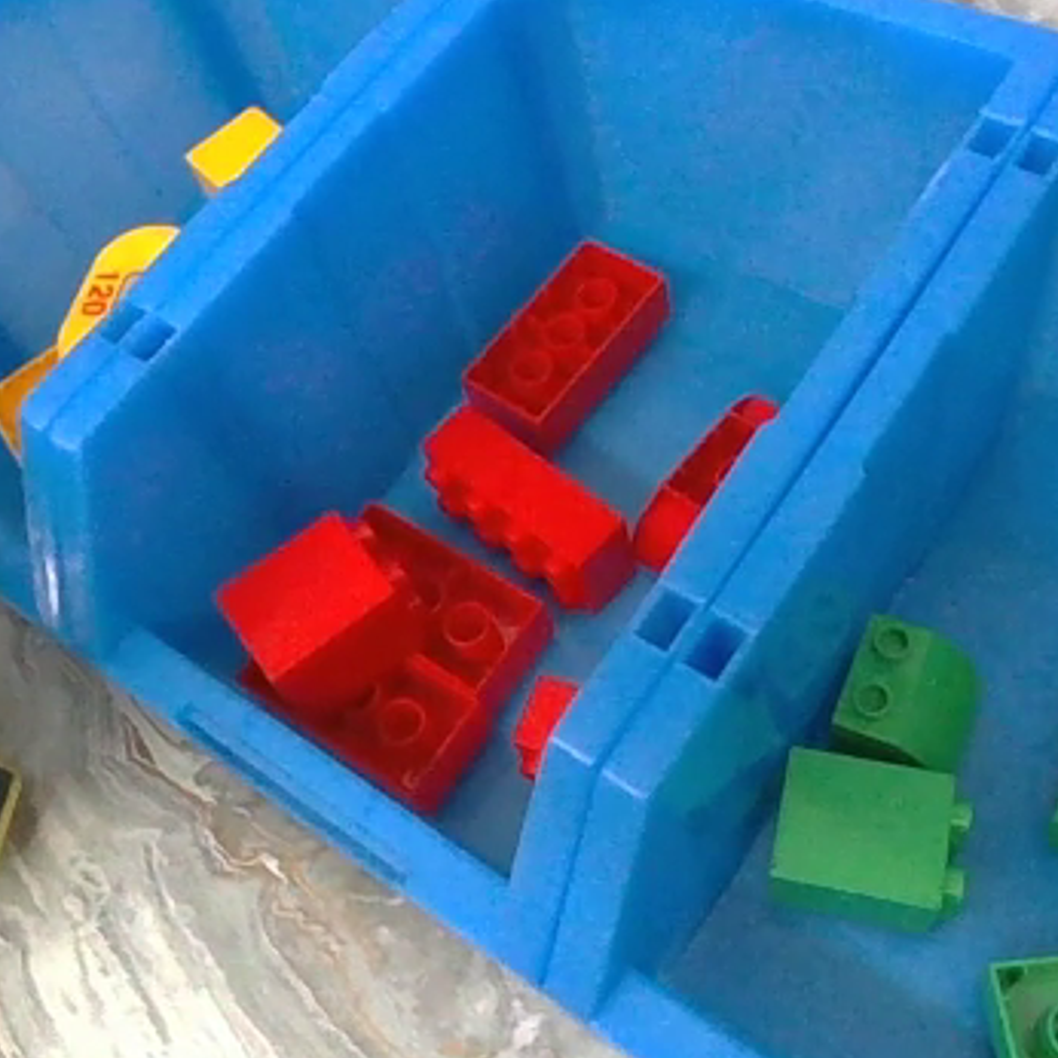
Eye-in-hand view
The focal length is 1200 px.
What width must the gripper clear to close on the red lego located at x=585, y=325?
1.5 inches
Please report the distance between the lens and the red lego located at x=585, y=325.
14.8 inches
